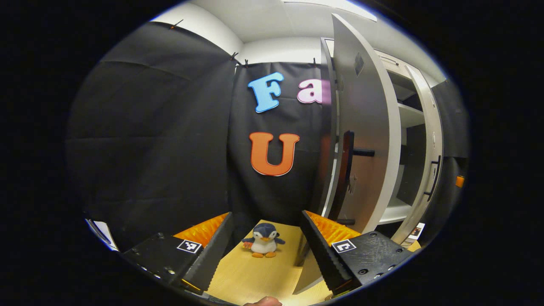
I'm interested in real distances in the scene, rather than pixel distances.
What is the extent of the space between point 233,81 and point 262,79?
21.5 cm

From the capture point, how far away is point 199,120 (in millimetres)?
649

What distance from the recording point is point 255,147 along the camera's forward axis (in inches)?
34.78

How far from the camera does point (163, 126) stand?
47.7 centimetres

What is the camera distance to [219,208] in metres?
0.83

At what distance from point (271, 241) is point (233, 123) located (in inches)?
32.50

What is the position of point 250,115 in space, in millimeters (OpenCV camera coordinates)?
(-139, -307, 891)

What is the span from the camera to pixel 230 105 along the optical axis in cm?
82.5

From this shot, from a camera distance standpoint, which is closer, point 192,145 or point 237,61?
point 192,145

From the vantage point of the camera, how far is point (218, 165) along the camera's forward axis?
0.80 metres

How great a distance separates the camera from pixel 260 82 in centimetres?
86.8

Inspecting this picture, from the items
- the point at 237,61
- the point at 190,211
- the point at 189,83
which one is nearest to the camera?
the point at 189,83

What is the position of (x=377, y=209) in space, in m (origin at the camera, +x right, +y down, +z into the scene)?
(0.103, 0.059, 0.091)

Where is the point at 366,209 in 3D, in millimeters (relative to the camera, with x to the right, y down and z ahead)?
(104, 67, 110)

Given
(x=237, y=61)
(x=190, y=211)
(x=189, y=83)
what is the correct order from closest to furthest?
(x=189, y=83) → (x=190, y=211) → (x=237, y=61)

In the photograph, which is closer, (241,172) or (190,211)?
(190,211)

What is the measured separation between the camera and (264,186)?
888 millimetres

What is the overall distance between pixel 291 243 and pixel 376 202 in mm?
721

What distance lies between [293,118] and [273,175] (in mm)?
440

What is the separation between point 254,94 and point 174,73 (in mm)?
587

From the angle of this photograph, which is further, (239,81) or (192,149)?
(239,81)

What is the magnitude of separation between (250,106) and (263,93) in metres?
0.14

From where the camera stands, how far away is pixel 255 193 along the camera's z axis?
2.957ft
